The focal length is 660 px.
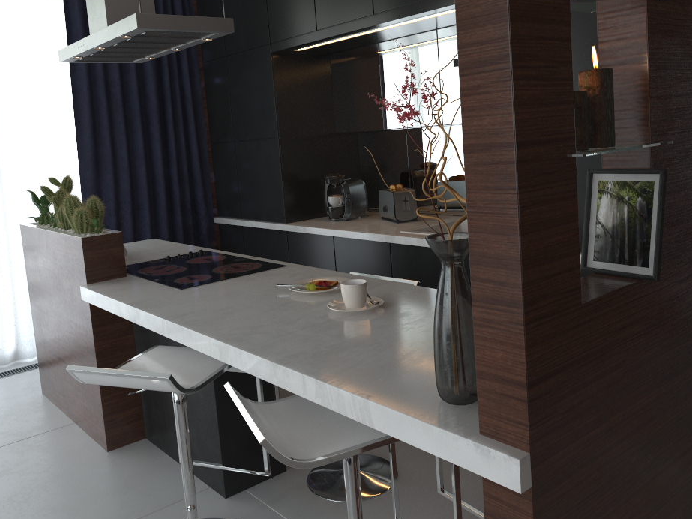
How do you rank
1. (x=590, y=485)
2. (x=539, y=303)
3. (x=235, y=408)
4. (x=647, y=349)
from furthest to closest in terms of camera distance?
(x=235, y=408) → (x=647, y=349) → (x=590, y=485) → (x=539, y=303)

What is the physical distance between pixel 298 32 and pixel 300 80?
0.45m

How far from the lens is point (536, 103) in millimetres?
1075

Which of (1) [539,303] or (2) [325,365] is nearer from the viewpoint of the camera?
(1) [539,303]

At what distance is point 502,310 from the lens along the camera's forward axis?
1.13 meters

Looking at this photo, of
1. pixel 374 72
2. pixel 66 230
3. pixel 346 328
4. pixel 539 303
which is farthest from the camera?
pixel 374 72

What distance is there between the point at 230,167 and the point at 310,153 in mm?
705

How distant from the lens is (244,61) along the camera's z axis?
173 inches

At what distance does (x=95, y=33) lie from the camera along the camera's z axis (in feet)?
9.67

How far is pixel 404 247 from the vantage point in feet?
11.5

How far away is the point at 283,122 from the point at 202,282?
1843 millimetres

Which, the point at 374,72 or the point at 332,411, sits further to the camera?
the point at 374,72

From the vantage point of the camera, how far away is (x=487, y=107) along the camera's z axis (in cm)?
108

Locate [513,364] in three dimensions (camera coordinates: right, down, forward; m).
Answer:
(0.28, 0.18, 1.14)

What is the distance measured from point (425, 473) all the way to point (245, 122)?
9.14ft

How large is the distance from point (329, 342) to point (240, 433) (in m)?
0.93

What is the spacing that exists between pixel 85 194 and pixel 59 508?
8.02 ft

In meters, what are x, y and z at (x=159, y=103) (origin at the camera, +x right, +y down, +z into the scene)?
(-1.35, -1.13, 4.71)

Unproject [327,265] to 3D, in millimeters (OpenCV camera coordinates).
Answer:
(-115, 37, 4084)

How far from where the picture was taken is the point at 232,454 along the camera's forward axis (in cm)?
255

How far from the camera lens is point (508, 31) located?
1.02m

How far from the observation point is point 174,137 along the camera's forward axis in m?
4.80
